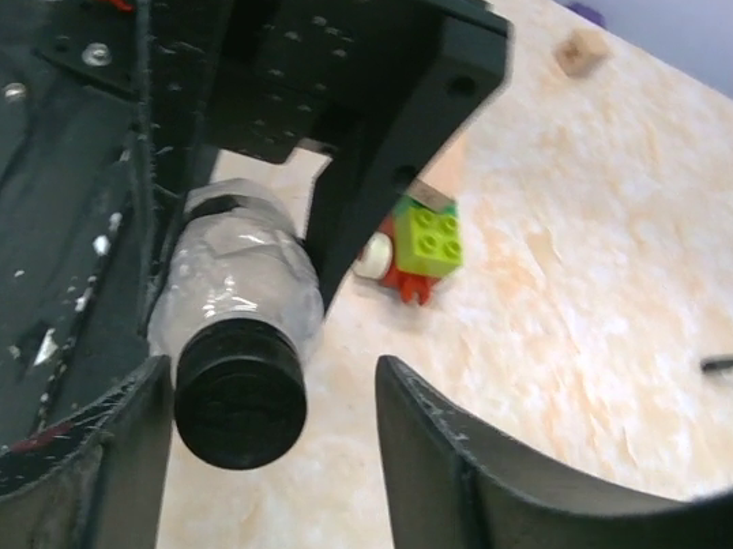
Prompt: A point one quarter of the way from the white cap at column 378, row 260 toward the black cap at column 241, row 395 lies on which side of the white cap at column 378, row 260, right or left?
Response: left

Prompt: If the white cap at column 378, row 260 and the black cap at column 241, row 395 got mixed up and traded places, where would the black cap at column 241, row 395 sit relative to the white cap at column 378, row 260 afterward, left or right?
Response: right

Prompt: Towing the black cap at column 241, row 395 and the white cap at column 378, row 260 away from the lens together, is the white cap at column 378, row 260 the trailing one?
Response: no

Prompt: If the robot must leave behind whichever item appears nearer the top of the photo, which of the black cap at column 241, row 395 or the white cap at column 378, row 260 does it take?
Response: the black cap

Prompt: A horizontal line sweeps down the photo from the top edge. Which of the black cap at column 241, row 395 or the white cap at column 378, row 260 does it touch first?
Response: the white cap

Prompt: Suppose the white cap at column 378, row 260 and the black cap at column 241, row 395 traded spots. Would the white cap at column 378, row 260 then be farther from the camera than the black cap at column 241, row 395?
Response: no

